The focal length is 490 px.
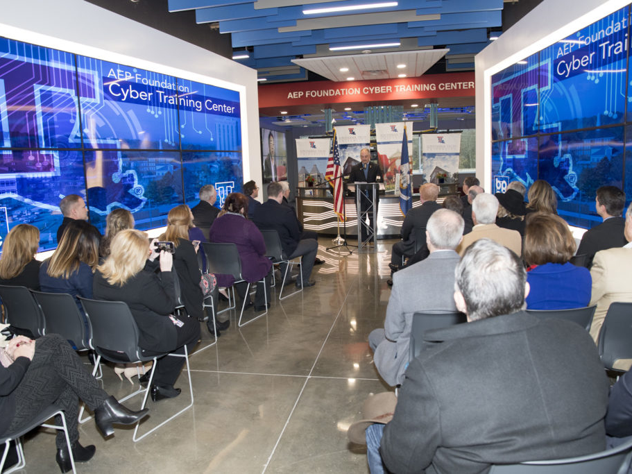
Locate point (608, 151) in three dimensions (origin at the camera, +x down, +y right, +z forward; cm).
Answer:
(-83, 283, 477)

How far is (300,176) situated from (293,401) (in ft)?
64.8

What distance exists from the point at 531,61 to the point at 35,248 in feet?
20.8

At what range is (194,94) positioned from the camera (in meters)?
7.60

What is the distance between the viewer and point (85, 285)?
3330 millimetres

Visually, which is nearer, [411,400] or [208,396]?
[411,400]

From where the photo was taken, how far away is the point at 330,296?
605 centimetres

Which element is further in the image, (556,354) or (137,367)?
(137,367)

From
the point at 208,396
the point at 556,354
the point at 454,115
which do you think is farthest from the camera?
the point at 454,115

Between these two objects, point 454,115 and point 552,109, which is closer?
point 552,109

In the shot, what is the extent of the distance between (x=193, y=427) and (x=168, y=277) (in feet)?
3.32

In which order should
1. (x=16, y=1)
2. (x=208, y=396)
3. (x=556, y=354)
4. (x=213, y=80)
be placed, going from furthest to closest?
(x=213, y=80)
(x=16, y=1)
(x=208, y=396)
(x=556, y=354)

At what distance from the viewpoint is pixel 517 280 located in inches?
54.8

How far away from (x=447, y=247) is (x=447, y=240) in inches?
1.6

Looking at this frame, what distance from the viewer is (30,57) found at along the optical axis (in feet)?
15.5

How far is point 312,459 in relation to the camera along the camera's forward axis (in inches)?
105

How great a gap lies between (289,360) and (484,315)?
287 centimetres

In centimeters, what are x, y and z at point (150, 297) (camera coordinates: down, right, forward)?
(37, -102, 298)

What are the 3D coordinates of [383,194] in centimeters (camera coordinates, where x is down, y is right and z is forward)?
(-89, 144, 1034)

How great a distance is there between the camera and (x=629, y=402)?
1554 millimetres

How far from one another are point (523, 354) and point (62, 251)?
120 inches

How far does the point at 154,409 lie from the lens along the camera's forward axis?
10.9 ft

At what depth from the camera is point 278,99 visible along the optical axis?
12714mm
